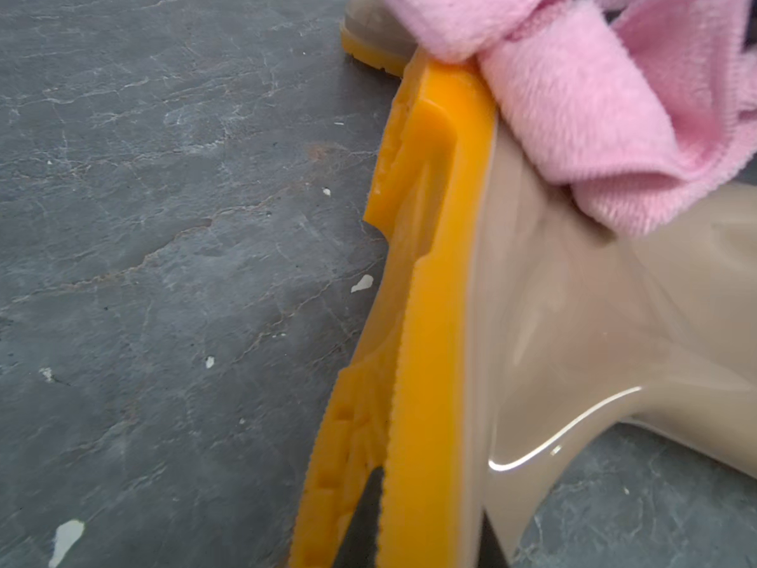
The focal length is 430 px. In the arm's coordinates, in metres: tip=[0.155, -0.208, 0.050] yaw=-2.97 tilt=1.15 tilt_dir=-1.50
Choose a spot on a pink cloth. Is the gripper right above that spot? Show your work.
Pink cloth: pixel (575, 72)
Where the gripper would land: (384, 518)
Offset right in the picture ≈ 0.039 m
Offset up in the picture ≈ 0.099 m
Picture right, in the arm's axes = (cos(yaw), sin(yaw)) = (cos(-2.97), sin(-2.97)) = (-0.985, -0.171)
Picture up, in the arm's axes = (-sin(yaw), cos(yaw)) = (0.171, -0.985)
Move = offset right × picture right + offset up × picture up = 0.039 × (-0.985, -0.171) + 0.099 × (0.171, -0.985) = (-0.021, -0.104) m
Goal = tip + move = (0.155, -0.208) + (-0.021, -0.104) = (0.134, -0.312) m
Distance to move = √((-0.021)² + (-0.104)²) = 0.106 m
Lined up (within 0.02 m)? 0.106 ≥ 0.02, so no
